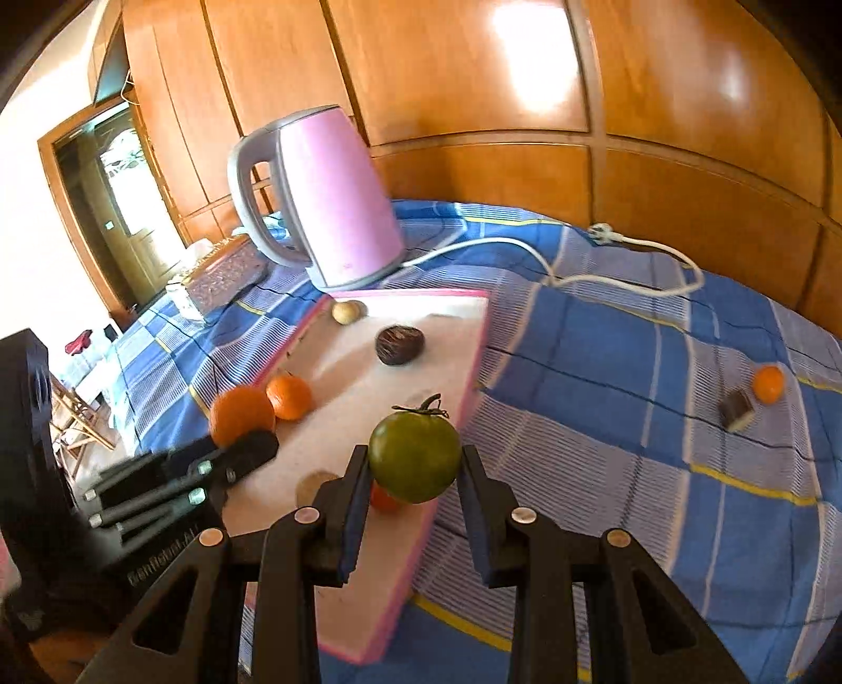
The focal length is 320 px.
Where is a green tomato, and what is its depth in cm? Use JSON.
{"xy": [414, 455], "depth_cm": 10.1}
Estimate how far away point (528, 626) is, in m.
0.04
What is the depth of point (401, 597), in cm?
13.7
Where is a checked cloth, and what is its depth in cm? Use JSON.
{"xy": [632, 369], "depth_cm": 23.0}
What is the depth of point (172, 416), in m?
0.32
